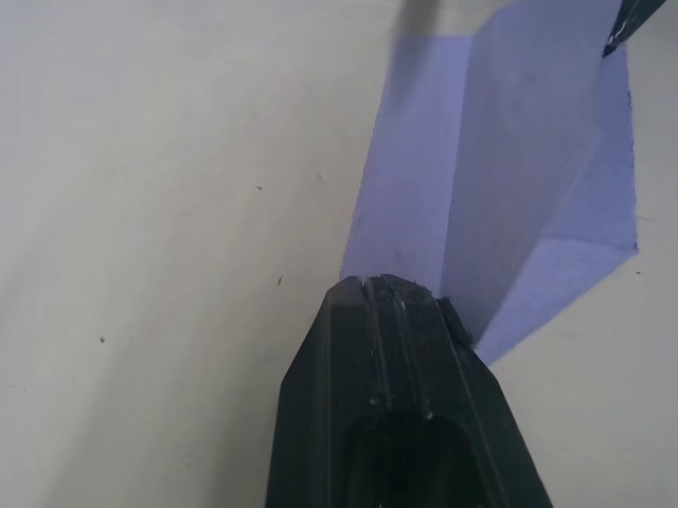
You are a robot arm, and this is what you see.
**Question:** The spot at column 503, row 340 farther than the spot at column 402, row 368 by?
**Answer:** 0.025 m

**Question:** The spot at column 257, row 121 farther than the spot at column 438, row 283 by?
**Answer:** 0.037 m

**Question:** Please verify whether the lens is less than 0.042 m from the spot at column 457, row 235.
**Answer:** no

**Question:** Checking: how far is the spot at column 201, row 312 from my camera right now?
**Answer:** 0.104 m

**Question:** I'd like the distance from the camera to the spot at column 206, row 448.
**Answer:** 0.088 m

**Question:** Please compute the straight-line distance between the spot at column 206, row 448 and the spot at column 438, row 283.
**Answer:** 0.062 m

